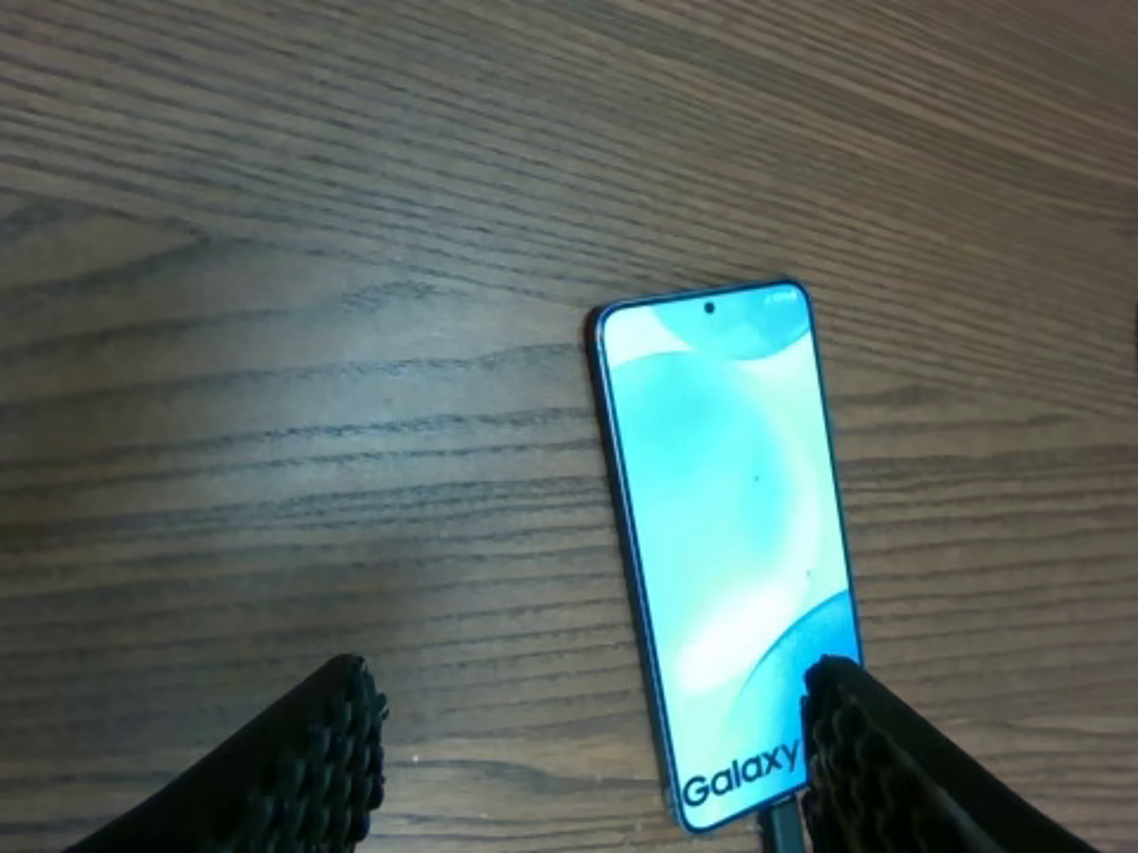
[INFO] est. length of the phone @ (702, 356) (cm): 15.9
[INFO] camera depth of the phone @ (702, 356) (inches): 9.0
